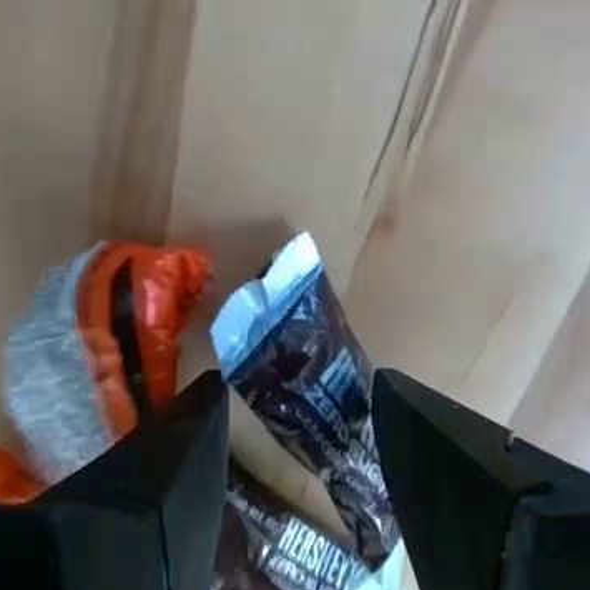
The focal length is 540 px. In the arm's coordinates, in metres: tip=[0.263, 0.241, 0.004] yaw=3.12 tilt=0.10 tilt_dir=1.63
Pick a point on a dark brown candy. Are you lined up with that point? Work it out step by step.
Dark brown candy: pixel (299, 369)
Going straight down, the gripper lands at: (311, 392)
Error right in the image ≈ -0.003 m
Error up in the image ≈ 0.008 m
Image right, in the arm's axes = (cos(yaw), sin(yaw)) = (cos(3.12), sin(3.12)) = (-1.000, 0.022)
Image up, in the arm's axes = (-sin(yaw), cos(yaw)) = (-0.022, -1.000)
Move = error right × image right + error up × image up = -0.003 × (-1.000, 0.022) + 0.008 × (-0.022, -1.000) = (0.003, -0.008) m
New position = tip + move = (0.263, 0.241) + (0.003, -0.008) = (0.266, 0.233) m
Distance to move = √(0.003² + (-0.008)²) = 0.009 m
Lined up (within 0.02 m)? 0.009 < 0.02, so yes
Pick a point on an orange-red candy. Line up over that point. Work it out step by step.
Orange-red candy: pixel (102, 339)
Going straight down, the gripper lands at: (311, 392)
Error right in the image ≈ -0.037 m
Error up in the image ≈ 0.018 m
Image right, in the arm's axes = (cos(yaw), sin(yaw)) = (cos(3.12), sin(3.12)) = (-1.000, 0.022)
Image up, in the arm's axes = (-sin(yaw), cos(yaw)) = (-0.022, -1.000)
Move = error right × image right + error up × image up = -0.037 × (-1.000, 0.022) + 0.018 × (-0.022, -1.000) = (0.037, -0.019) m
New position = tip + move = (0.263, 0.241) + (0.037, -0.019) = (0.300, 0.222) m
Distance to move = √(0.037² + (-0.019)²) = 0.042 m
Lined up to begin with (within 0.02 m)? 0.042 ≥ 0.02, so no
